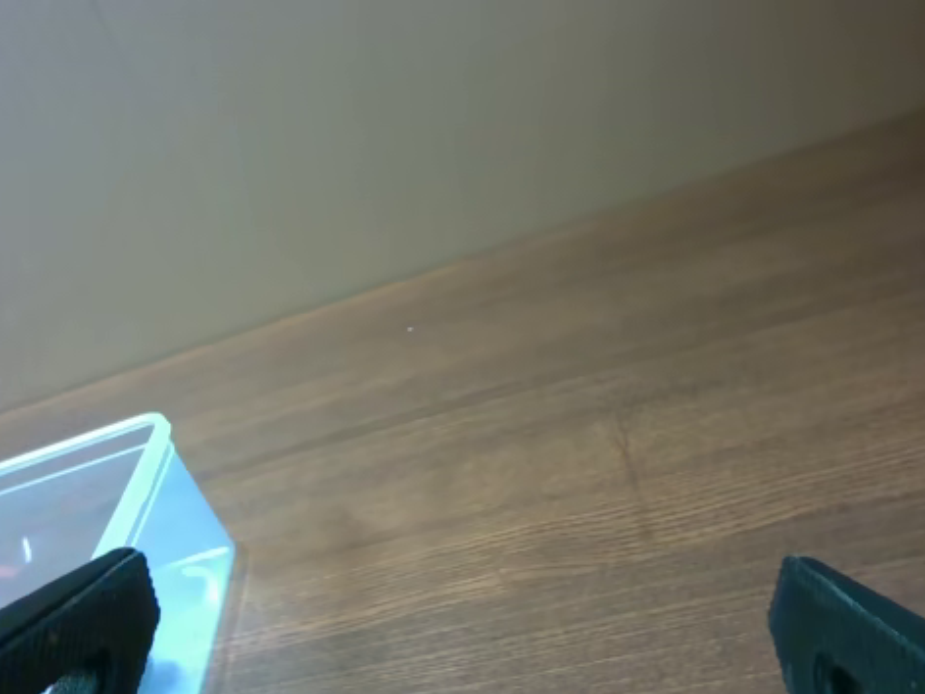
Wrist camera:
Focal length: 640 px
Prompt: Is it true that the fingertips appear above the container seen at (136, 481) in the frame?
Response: no

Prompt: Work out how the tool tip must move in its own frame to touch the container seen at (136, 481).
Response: left by 153 millimetres, down by 107 millimetres, forward by 170 millimetres

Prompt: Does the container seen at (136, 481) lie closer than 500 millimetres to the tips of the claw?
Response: yes

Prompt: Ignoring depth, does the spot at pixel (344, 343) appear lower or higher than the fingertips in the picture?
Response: higher

